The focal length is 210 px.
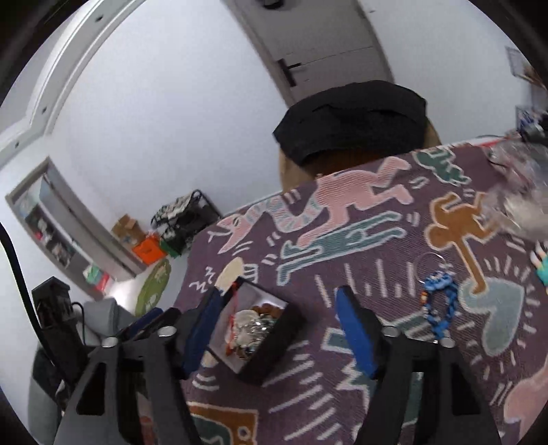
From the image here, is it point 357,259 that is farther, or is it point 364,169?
point 364,169

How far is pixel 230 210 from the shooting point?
2012 millimetres

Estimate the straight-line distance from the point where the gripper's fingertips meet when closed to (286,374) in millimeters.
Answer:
171

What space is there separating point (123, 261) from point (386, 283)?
298.0cm

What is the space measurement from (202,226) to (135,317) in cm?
100.7

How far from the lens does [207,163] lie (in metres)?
1.661

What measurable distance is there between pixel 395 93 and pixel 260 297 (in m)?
0.634

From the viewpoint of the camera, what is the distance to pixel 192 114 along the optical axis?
135.9 centimetres

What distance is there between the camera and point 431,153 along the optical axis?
13.21 inches

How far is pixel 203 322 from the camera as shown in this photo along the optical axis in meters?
0.090

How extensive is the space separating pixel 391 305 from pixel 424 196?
0.215 meters

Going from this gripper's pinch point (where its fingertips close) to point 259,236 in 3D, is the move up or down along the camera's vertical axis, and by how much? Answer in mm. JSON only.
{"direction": "up", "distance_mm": 35}

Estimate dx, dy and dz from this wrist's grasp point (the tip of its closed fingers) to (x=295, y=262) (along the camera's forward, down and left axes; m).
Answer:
(0.224, 0.009, -0.029)

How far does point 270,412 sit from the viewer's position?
0.193 m

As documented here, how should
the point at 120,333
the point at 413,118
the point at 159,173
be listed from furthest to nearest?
the point at 159,173 → the point at 413,118 → the point at 120,333

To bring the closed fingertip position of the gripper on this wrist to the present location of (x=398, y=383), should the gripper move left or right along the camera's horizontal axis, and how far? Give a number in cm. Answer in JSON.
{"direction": "right", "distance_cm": 4.0}

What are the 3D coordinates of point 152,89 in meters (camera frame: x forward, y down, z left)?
(1.159, -1.170, 1.002)

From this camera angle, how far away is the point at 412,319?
0.656 feet

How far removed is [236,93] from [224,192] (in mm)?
902

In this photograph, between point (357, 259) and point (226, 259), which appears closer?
point (357, 259)

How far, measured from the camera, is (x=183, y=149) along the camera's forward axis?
1.558 meters

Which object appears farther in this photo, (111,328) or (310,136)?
(111,328)

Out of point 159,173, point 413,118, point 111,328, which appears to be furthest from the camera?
point 159,173

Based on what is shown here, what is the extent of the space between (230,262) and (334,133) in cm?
43.6

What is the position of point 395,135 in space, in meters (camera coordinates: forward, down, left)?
(0.452, -0.268, -0.314)

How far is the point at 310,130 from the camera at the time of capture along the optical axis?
1.759 ft

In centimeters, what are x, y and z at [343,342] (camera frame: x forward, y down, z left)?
(22.5, 13.1, -8.1)
